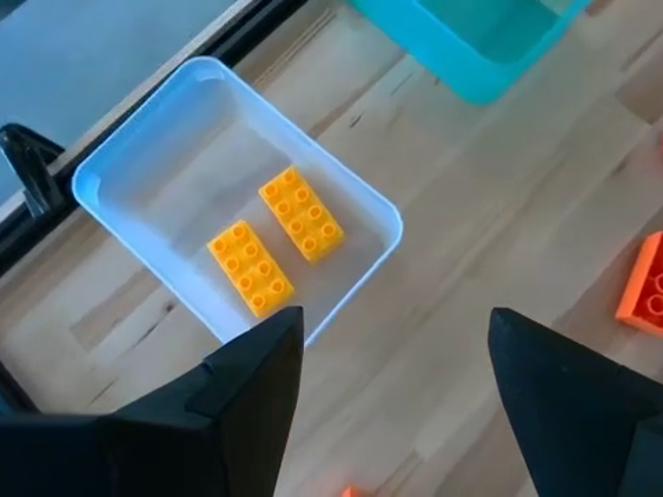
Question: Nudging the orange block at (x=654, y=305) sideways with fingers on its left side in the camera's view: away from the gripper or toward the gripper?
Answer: Away from the gripper

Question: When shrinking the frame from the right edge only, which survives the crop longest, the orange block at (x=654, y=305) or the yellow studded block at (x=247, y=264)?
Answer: The yellow studded block

